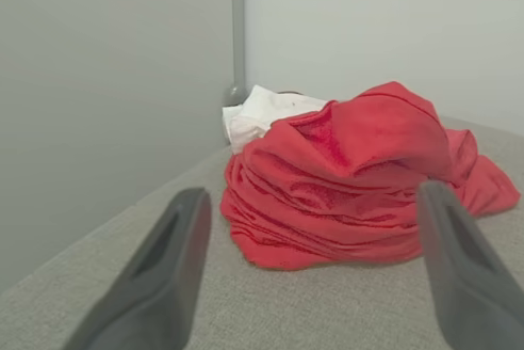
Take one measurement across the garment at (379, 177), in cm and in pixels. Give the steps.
True span ≈ 18.9 cm
Edges: (230, 228), (477, 144)
Span in the image = sqrt((477 - 230)^2 + (228 - 144)^2) = 261 px
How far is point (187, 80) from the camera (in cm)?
81.7
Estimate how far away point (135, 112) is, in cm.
74.3
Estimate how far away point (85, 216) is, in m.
0.722
